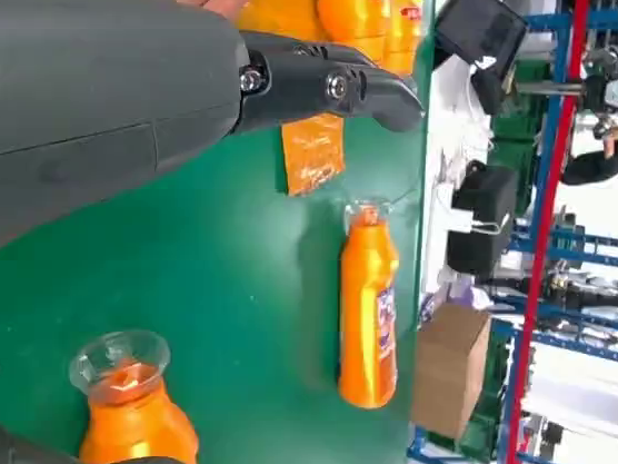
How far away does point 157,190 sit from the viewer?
0.35 m

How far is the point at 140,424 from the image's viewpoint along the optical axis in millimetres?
295

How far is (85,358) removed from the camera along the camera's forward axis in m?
0.30

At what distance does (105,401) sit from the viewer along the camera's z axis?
0.944 ft

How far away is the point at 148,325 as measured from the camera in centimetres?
35.8

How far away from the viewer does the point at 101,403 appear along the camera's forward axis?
0.944 ft

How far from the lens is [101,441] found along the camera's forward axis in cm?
29.1

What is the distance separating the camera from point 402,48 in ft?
1.79

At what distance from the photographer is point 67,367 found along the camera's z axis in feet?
1.00
